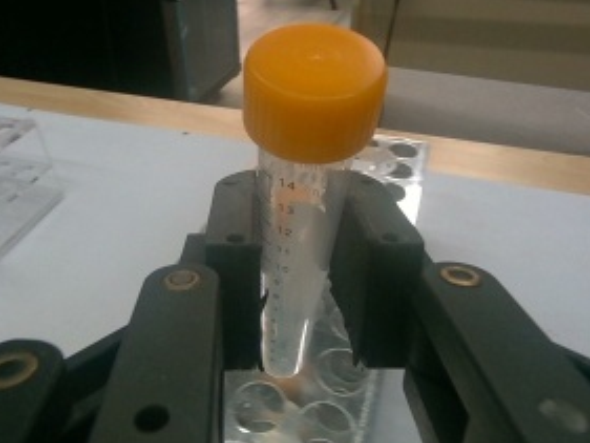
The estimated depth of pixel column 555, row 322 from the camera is 28.4 cm.
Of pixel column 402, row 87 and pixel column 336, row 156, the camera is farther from pixel column 402, row 87.
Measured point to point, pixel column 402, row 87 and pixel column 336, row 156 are 224.6 cm apart.
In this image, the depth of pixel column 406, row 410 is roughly 23.7 cm.
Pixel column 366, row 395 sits 16.5 cm from the camera.
